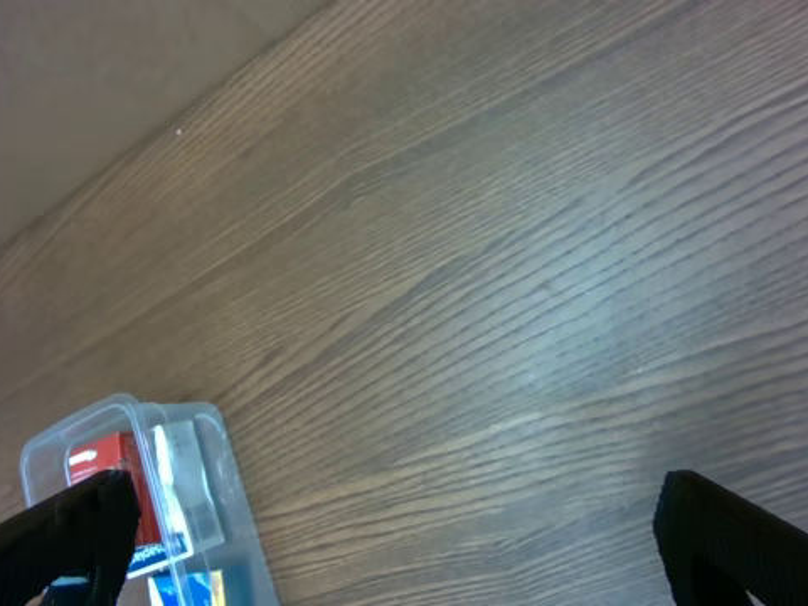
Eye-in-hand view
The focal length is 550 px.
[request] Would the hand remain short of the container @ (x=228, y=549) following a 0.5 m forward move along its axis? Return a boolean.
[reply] false
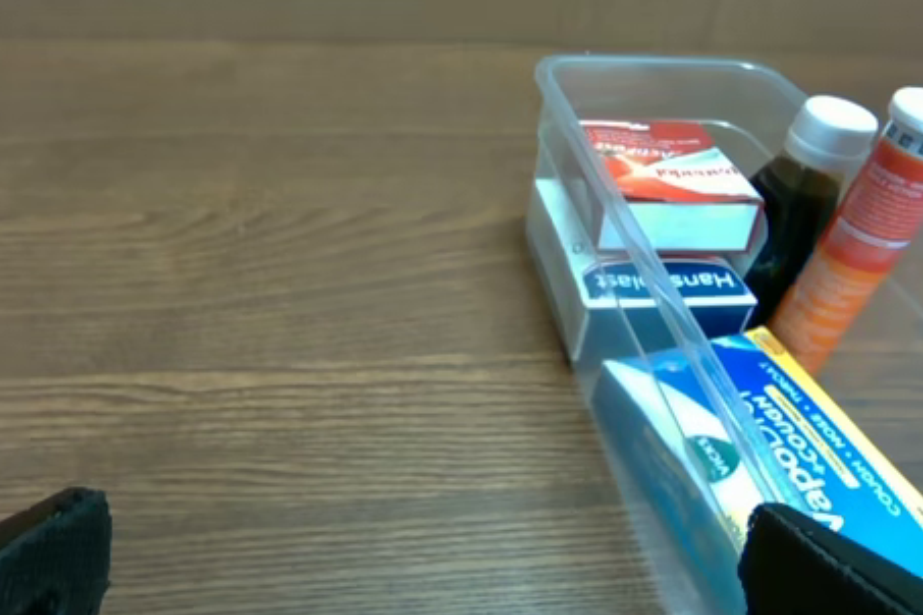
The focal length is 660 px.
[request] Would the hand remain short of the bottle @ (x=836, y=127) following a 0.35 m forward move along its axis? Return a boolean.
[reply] false
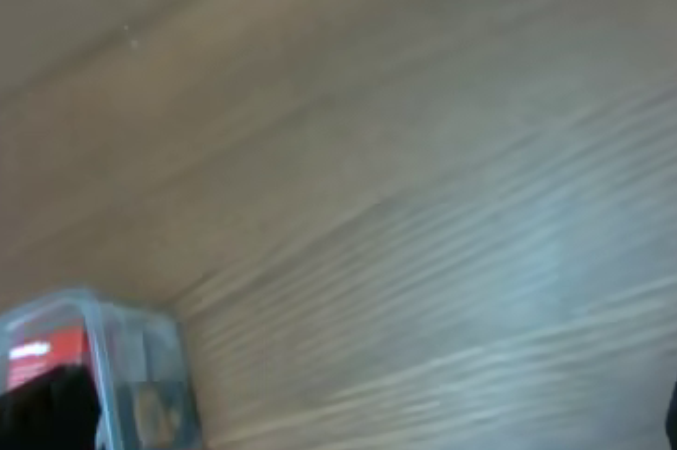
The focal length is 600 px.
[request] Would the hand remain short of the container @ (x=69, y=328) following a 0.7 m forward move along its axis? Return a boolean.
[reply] false
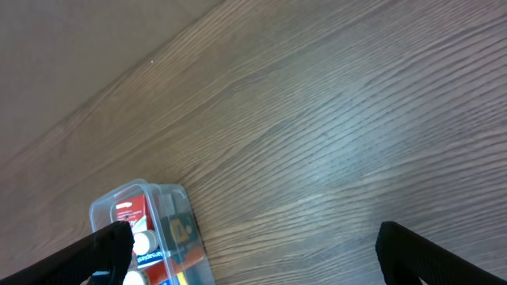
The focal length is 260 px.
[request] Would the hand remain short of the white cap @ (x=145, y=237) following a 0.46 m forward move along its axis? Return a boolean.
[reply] false
